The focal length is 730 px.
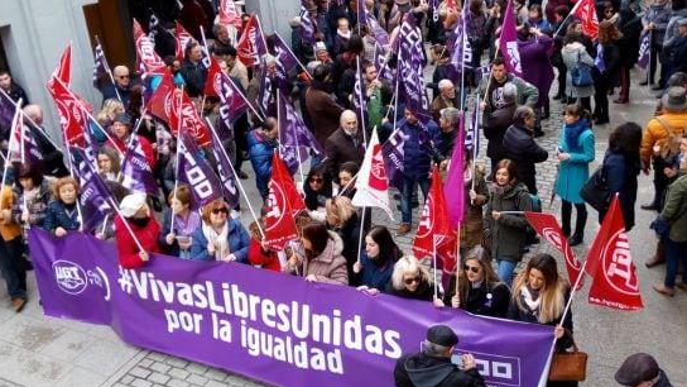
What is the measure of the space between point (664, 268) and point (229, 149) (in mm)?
5861

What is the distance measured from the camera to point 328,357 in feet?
20.7

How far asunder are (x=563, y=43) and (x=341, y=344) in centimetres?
775

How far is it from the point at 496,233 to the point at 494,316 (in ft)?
5.14

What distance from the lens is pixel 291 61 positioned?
469 inches

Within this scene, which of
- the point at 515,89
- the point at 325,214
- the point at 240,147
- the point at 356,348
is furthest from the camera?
the point at 240,147

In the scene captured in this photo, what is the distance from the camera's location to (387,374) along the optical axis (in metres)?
6.07

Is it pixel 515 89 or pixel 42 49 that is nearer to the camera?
pixel 515 89

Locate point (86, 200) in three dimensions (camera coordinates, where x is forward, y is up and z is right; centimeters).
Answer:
(763, -7, -262)

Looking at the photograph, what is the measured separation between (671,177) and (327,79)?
5032mm

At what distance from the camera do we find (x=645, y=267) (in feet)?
26.5

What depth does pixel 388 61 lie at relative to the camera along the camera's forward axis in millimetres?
11613

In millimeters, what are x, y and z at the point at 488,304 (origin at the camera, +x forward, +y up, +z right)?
(5738, -867, 1136)

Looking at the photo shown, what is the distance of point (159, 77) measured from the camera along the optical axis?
1139 cm

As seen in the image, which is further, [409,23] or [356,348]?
[409,23]

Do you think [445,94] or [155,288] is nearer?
[155,288]

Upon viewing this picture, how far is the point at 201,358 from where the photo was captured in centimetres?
715

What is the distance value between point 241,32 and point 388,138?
549 centimetres

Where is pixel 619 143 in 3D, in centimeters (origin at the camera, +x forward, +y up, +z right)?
(742, 51, 285)

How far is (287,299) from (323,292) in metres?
0.37

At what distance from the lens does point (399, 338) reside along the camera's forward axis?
588 centimetres

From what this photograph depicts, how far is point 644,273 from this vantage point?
7.99 m

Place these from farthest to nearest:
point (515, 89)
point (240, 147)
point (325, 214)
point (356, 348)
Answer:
1. point (240, 147)
2. point (515, 89)
3. point (325, 214)
4. point (356, 348)
